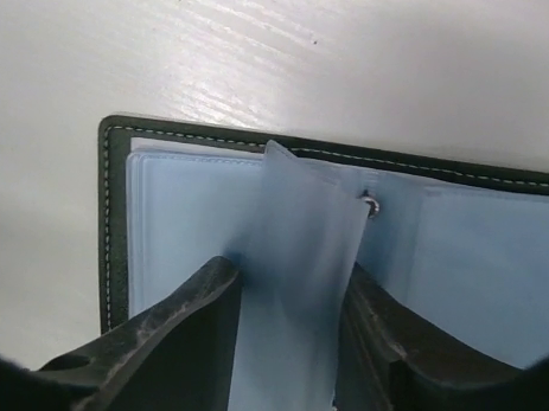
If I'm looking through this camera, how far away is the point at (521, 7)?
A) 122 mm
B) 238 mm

A)

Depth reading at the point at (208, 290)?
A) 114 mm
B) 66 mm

A)

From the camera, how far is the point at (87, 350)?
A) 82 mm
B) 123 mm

A)

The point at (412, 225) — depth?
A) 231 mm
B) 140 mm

B)

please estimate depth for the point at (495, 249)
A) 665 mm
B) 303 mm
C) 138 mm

C)

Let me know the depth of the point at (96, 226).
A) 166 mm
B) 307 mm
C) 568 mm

A)

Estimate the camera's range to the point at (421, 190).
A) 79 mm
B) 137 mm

B)

